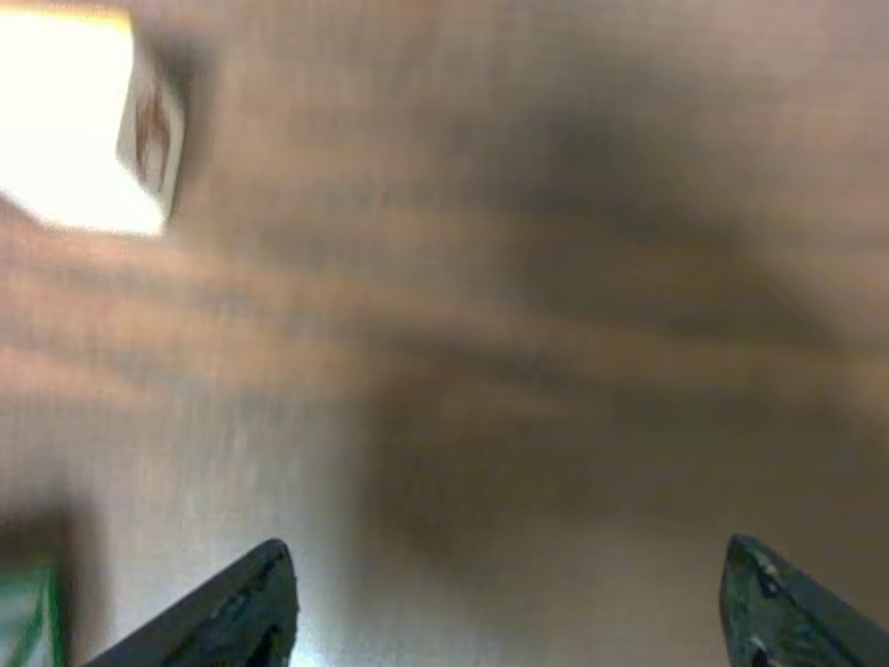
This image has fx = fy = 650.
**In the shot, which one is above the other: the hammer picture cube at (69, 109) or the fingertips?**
In the shot, the hammer picture cube at (69, 109) is above the fingertips.

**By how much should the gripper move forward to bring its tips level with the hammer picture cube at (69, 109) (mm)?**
62 millimeters ahead.

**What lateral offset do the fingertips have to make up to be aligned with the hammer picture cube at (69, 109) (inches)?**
About 3 inches to the left.

